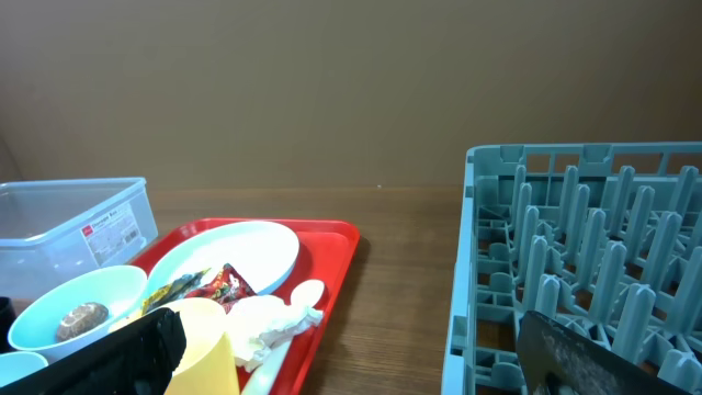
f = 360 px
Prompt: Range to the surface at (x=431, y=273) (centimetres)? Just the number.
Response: 40.1

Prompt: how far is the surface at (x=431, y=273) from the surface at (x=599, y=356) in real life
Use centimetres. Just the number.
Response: 34.1

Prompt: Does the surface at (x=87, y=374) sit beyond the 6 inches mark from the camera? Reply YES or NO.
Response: NO

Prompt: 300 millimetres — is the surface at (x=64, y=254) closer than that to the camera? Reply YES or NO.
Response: NO

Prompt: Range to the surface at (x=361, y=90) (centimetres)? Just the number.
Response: 57.5

